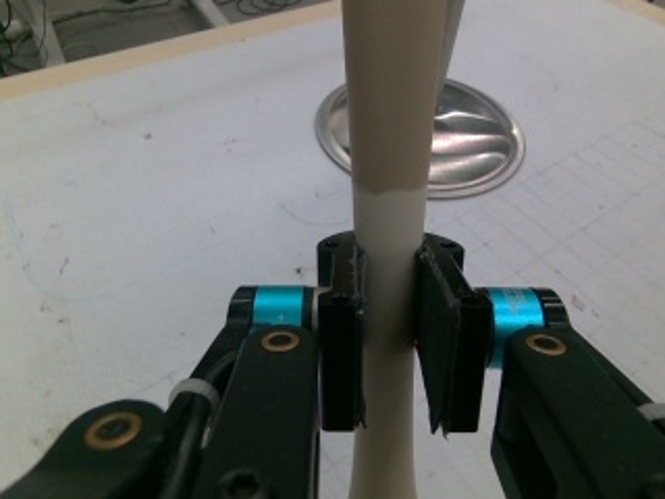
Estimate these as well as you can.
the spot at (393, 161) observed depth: 7.8 centimeters
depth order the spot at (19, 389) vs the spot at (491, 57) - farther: the spot at (491, 57)
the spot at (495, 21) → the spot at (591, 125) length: 17.8 centimeters
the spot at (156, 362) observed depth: 20.5 centimeters
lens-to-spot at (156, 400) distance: 19.4 centimeters
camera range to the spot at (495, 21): 44.8 centimeters
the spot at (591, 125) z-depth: 33.7 centimeters
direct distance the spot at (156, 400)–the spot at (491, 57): 38.4 centimeters
